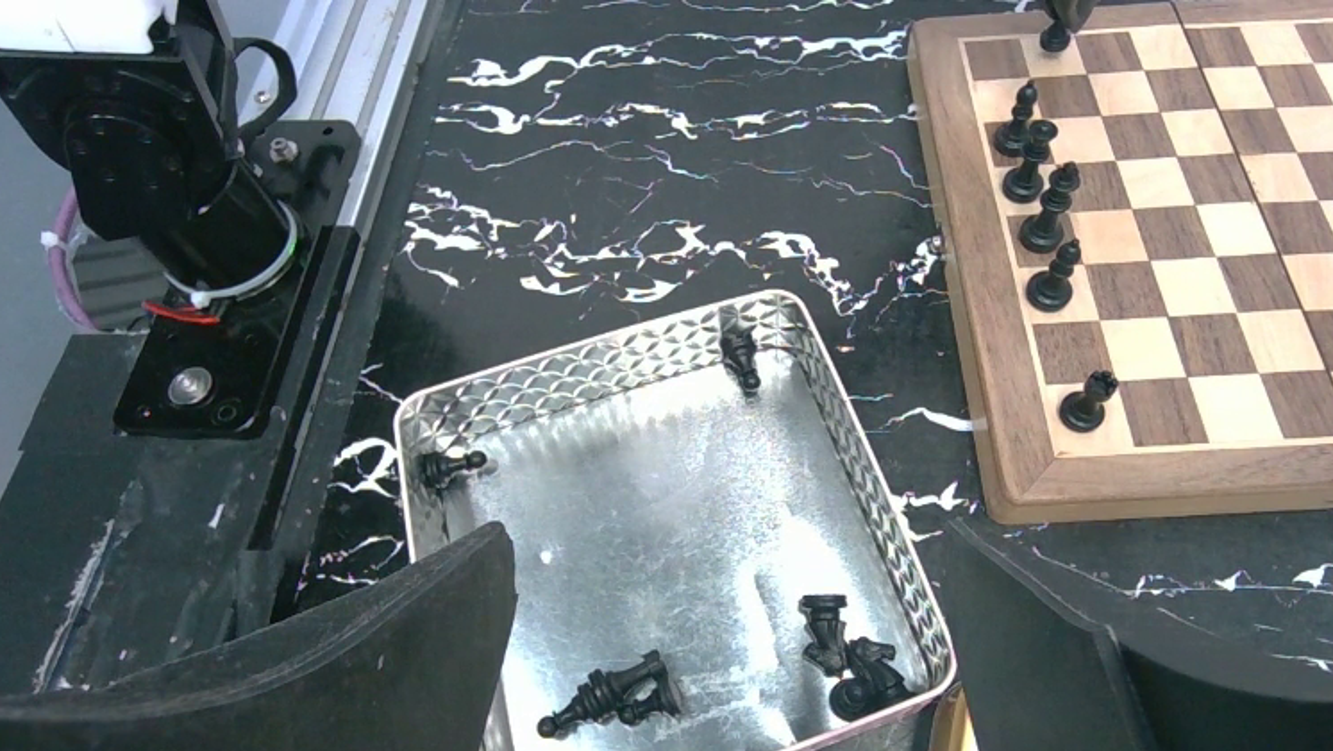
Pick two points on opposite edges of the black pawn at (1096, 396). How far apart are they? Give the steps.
Real size ≈ 2.7 cm
Endpoints: (1067, 426), (1115, 378)
Size in pixels = √((1115 - 1067)² + (426 - 378)²) = 68 px
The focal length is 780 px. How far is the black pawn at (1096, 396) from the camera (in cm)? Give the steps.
Distance from the camera = focal length × real size / size in pixels = 780 × 2.7 / 68 = 31.0 cm
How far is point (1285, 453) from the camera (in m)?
0.307
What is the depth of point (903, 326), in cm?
37.0
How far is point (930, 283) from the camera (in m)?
0.381
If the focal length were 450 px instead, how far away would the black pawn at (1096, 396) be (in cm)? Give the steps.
Distance from the camera = focal length × real size / size in pixels = 450 × 2.7 / 68 = 17.9 cm
